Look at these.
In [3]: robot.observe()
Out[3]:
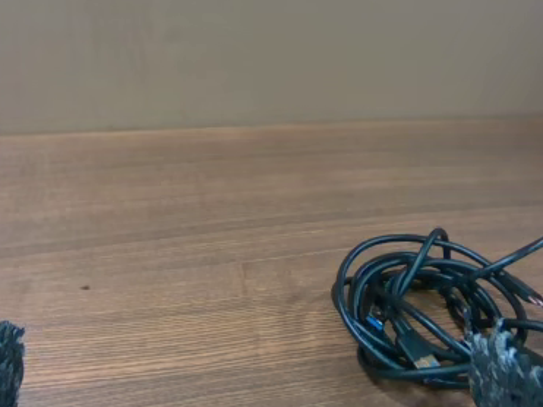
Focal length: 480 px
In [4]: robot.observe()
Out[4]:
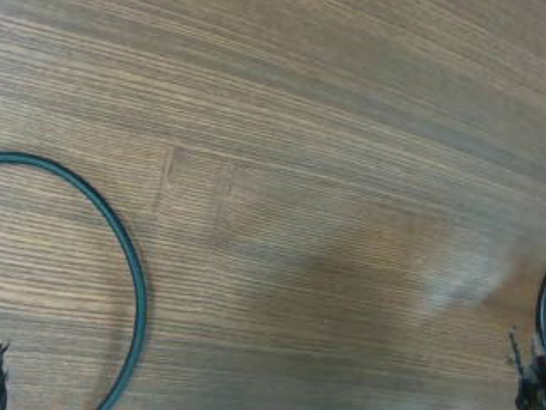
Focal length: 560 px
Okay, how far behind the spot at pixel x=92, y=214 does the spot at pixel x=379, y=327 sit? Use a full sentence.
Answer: Compared with the spot at pixel x=92, y=214, the spot at pixel x=379, y=327 is farther from the lens by 79mm.
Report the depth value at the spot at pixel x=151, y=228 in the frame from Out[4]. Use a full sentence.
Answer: The spot at pixel x=151, y=228 in the frame from Out[4] is at a depth of 299mm.
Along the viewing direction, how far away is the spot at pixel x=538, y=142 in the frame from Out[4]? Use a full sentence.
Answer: The camera is separated from the spot at pixel x=538, y=142 in the frame from Out[4] by 420mm.
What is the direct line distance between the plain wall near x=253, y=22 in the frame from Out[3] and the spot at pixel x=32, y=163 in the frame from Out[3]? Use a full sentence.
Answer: The estimated distance from the spot at pixel x=32, y=163 in the frame from Out[3] to the plain wall near x=253, y=22 in the frame from Out[3] is 306mm.
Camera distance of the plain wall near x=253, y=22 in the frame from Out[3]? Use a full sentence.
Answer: Along the camera's viewing axis, the plain wall near x=253, y=22 in the frame from Out[3] is 570mm out.
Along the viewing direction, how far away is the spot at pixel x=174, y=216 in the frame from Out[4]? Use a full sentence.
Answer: Relative to the camera, the spot at pixel x=174, y=216 in the frame from Out[4] sits at a depth of 304mm.
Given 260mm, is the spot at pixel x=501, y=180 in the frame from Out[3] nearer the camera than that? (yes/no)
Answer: no
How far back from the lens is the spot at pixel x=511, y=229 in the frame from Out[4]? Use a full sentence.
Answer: Along the camera's viewing axis, the spot at pixel x=511, y=229 in the frame from Out[4] is 412mm out.
